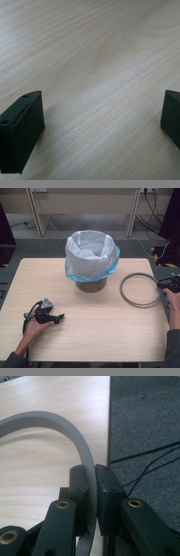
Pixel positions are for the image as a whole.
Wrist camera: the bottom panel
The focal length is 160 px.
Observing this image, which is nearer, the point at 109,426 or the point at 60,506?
the point at 60,506

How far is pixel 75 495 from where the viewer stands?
2.96 inches

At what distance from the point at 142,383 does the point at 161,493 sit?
0.804 meters

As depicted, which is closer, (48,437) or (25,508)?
(25,508)

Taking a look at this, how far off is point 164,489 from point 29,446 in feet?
2.377

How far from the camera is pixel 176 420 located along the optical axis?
3.073ft

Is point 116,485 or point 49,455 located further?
point 49,455

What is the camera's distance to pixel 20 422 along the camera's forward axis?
0.181 meters

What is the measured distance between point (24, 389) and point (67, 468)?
0.623 ft

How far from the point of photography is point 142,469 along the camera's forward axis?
844mm

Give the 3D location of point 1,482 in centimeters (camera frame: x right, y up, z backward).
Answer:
(-9.6, -1.7, -16.7)

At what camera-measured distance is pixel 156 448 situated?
0.883 metres

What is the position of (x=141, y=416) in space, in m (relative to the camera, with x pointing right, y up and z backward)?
(0.306, 0.301, -1.016)

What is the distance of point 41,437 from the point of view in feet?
0.609

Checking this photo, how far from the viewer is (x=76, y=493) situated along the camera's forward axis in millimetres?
75

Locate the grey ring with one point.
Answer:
[28, 422]

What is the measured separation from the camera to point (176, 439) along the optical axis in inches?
34.61

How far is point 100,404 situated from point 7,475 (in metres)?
0.131
